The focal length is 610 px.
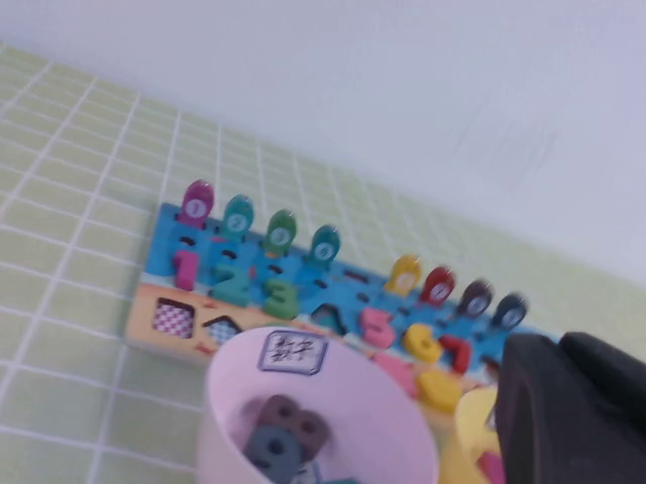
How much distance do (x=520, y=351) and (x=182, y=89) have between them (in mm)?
715

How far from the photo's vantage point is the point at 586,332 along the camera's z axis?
689mm

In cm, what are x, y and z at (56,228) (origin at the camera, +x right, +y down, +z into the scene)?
(-18.4, -1.4, 42.5)

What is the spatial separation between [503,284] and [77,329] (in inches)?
19.45

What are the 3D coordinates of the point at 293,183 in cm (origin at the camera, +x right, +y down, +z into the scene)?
(-3.6, -7.5, 70.4)

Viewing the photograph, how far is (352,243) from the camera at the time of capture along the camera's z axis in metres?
0.622

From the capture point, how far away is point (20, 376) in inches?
11.88

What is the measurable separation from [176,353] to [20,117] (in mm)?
326

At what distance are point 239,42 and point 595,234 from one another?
58.5cm

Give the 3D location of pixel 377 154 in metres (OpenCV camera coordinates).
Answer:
(0.071, -0.126, 0.827)

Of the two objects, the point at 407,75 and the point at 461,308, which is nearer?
the point at 461,308

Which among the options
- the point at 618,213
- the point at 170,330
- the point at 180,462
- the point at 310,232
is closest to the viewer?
the point at 180,462

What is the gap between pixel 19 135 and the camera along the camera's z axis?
52.6 centimetres

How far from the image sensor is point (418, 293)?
57.3 centimetres

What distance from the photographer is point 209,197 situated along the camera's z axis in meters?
0.488

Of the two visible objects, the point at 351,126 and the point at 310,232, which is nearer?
the point at 310,232

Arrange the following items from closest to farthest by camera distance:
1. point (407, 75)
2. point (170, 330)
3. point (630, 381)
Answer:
point (630, 381) → point (170, 330) → point (407, 75)

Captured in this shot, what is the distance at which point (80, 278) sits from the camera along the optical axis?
1.275 ft

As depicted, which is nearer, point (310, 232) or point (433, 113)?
point (310, 232)

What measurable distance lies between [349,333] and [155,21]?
1.551 ft

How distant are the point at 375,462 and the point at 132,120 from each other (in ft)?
1.583

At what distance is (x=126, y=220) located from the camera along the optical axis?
0.476 metres

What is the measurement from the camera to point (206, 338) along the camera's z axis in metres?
0.379
